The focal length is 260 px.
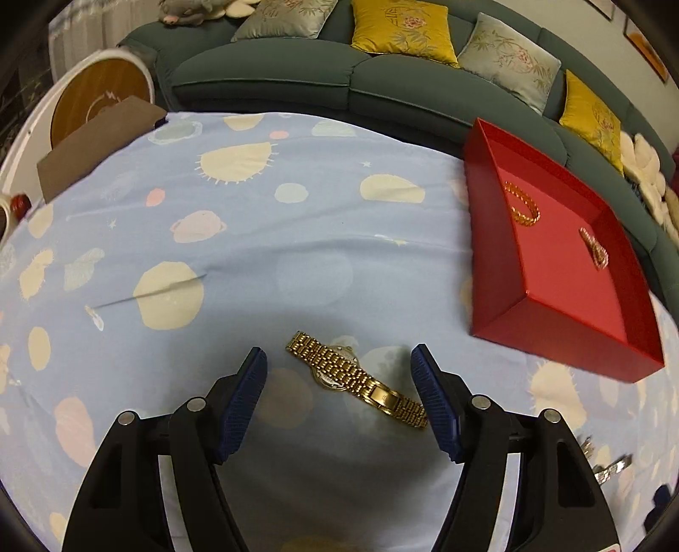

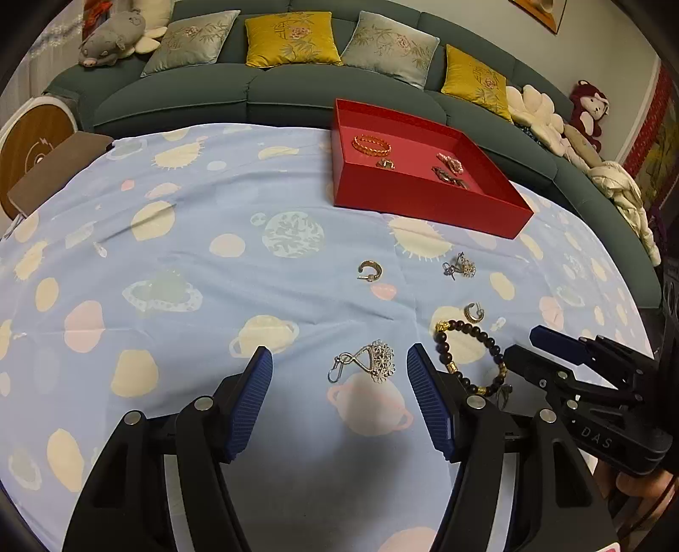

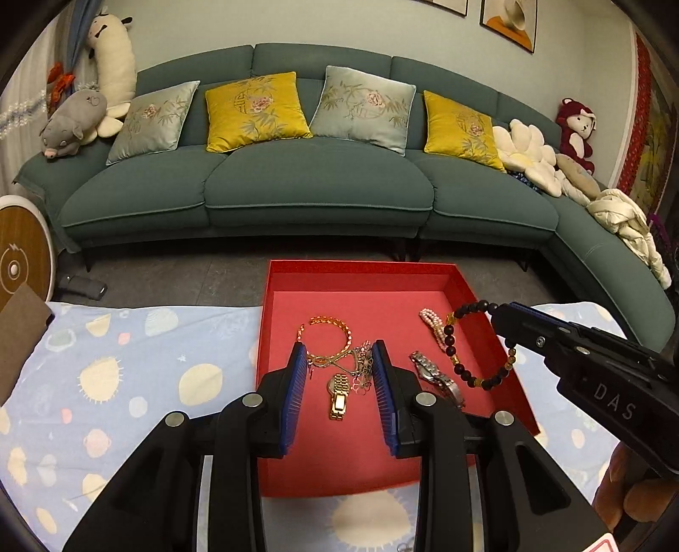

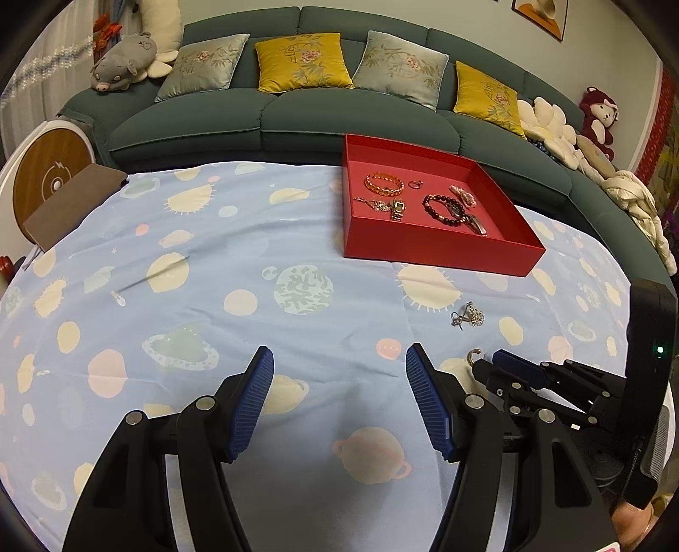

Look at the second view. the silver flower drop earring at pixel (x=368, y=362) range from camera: 0.160 meters.
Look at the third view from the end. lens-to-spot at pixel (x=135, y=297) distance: 0.147 meters.
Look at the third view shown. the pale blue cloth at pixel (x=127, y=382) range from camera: 0.195 meters.
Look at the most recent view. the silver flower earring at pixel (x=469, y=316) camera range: 0.225 meters.
